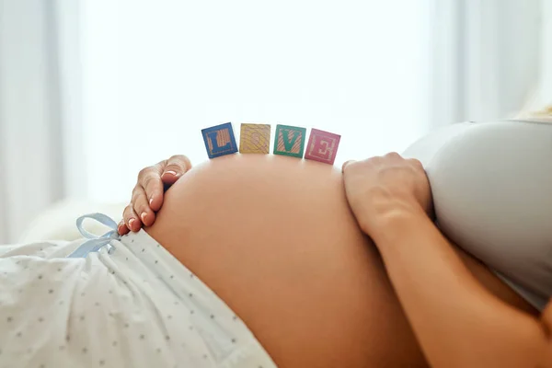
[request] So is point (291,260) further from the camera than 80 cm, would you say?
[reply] no
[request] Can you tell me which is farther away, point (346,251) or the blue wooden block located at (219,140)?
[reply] the blue wooden block located at (219,140)
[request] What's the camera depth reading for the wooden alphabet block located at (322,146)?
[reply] 62.9 cm
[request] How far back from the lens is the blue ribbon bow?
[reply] 63.4 cm
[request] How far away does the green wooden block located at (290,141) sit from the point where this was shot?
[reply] 63.1 cm
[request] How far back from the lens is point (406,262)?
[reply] 50.5 cm
